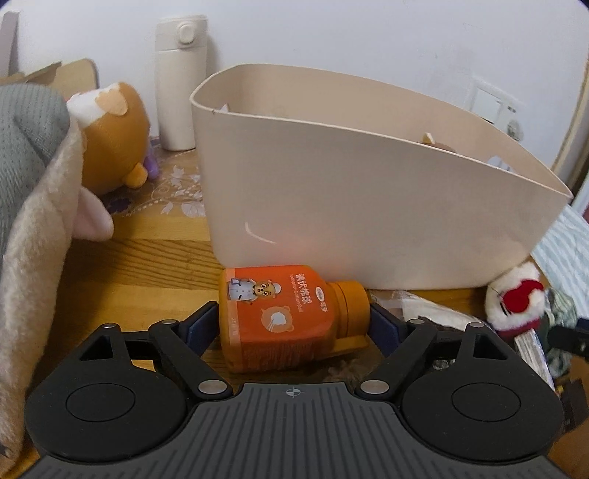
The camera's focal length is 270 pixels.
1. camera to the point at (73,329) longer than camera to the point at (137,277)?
No
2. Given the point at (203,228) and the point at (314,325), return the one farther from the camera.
The point at (203,228)
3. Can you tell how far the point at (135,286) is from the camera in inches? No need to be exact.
7 inches
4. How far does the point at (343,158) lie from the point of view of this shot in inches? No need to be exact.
4 inches
